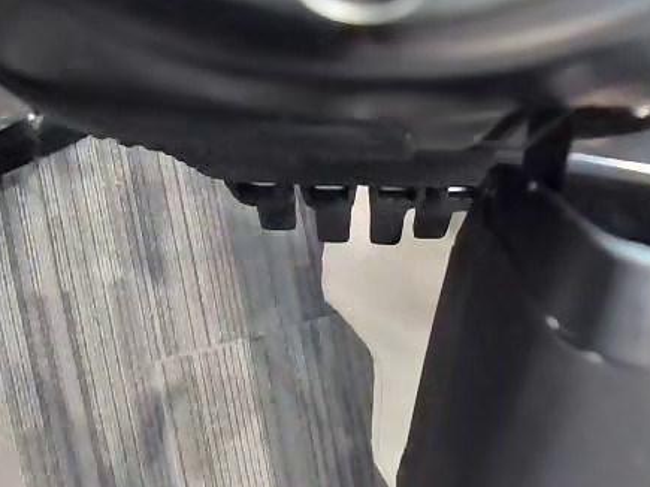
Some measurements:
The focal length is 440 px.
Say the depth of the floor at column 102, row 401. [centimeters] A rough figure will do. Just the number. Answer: 59
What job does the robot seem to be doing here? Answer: No clear task is visible.
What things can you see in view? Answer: Glossy black parts, a row of short black teeth, a striped grey carpet-like surface and a smooth pale patch.
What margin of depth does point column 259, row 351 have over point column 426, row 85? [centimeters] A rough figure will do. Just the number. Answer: 55
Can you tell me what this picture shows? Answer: Shiny black parts with a row of small dark teeth fill the top and right of the view, above a striped grey carpet-like surface and a smooth pale area.
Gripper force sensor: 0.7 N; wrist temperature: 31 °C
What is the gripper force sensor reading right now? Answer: 0.7 N
